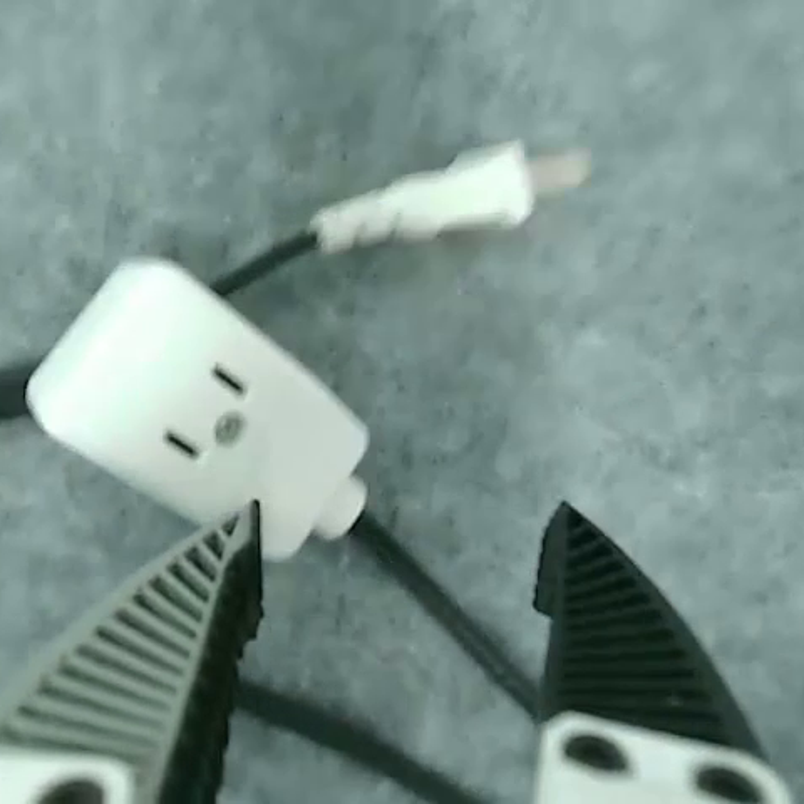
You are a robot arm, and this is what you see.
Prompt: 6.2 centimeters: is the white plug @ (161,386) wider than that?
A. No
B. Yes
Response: A

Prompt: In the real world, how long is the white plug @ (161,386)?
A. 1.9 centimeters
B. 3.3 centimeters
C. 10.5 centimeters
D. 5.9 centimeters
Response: D

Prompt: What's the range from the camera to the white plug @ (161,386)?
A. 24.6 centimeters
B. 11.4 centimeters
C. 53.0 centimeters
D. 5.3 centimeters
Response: B

